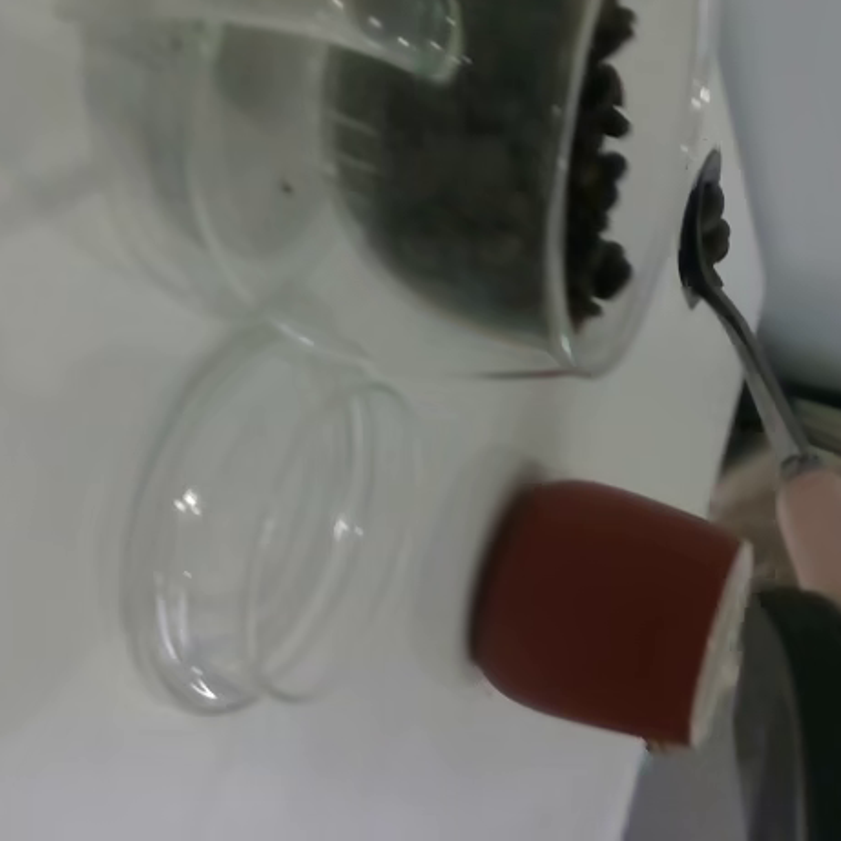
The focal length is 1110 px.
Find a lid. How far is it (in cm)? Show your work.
Pixel: (272, 511)
Endpoints: (195, 711), (337, 361)
Apparent span = sqrt((337 - 195)^2 + (711 - 361)^2) = 378 px
Actual span: about 9.3 cm
Distance from the camera = focal length * actual span / apparent span = 1110 * 9.3 / 378 = 27.3 cm
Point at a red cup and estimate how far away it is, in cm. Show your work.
Pixel: (610, 612)
Endpoints: (579, 721), (645, 498)
Apparent span = sqrt((645 - 579)^2 + (721 - 498)^2) = 233 px
Actual span: about 8.8 cm
Distance from the camera = focal length * actual span / apparent span = 1110 * 8.8 / 233 = 41.9 cm
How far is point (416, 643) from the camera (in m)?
0.395
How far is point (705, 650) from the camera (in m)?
0.387
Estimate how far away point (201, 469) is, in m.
0.247
